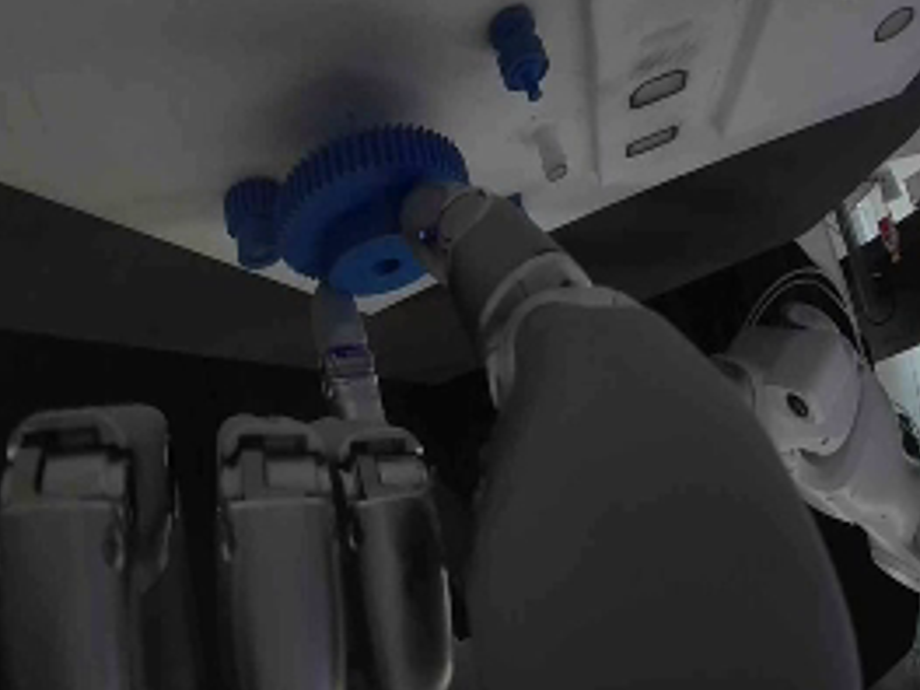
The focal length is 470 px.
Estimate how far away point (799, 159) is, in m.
0.281
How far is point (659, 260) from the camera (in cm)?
42.8
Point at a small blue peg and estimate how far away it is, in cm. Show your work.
Position in the image: (522, 54)
Edge pixels: (505, 10), (535, 99)
Span in pixels = sqrt((535 - 505)**2 + (99 - 10)**2) = 94 px
Real span ~ 2.2 cm
Distance from the camera = focal length * real span / span in pixels = 470 * 2.2 / 94 = 11.0 cm
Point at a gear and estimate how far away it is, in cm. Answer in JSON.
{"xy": [355, 194], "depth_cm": 12.8}
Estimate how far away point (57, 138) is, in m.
0.095
